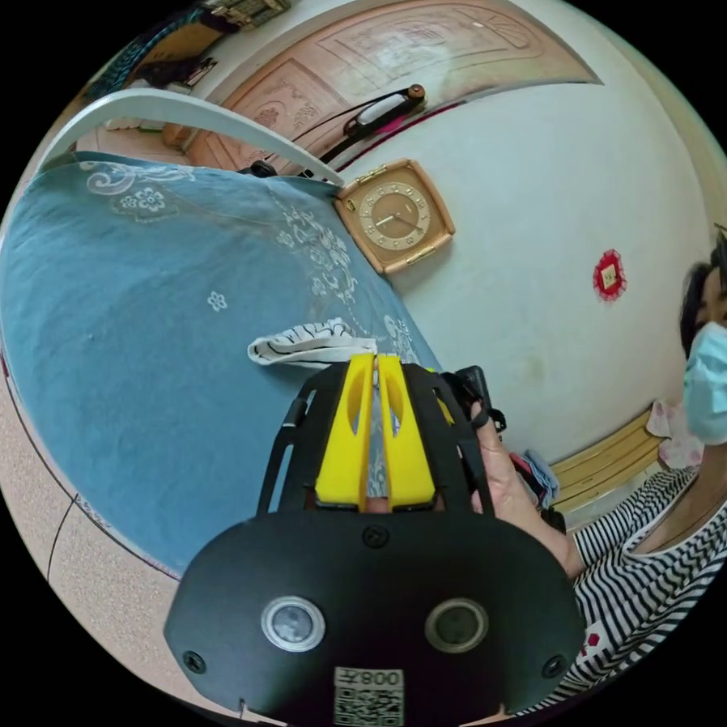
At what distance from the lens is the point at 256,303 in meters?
0.34

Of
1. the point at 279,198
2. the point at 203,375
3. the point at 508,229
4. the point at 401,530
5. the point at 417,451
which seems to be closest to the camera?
the point at 401,530

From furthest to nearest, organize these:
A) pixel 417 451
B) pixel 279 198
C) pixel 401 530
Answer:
pixel 279 198 > pixel 417 451 > pixel 401 530

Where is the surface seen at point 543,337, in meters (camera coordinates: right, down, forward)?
(1.119, -0.167, 1.136)

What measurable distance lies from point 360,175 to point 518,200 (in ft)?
2.59

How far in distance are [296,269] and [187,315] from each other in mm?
292

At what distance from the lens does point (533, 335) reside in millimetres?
1147

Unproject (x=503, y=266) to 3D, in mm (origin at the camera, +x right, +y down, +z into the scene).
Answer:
(722, -506, 976)

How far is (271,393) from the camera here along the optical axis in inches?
11.63

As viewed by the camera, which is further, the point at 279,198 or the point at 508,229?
the point at 508,229

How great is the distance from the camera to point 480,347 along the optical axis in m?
1.26

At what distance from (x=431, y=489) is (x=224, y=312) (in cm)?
32.5

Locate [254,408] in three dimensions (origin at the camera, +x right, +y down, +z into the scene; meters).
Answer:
(-0.138, 0.056, 0.266)

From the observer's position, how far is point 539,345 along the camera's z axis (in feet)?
3.84

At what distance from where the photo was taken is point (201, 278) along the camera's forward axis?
10.03 inches

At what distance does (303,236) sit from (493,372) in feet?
4.40

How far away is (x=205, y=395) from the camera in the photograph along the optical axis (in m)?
0.22

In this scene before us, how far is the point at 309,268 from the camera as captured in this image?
52.1 cm

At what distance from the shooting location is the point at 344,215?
90.2 centimetres

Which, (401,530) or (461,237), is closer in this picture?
(401,530)

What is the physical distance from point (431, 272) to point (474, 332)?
43.9 centimetres

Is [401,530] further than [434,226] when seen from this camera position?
No

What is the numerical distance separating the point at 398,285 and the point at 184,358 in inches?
42.13
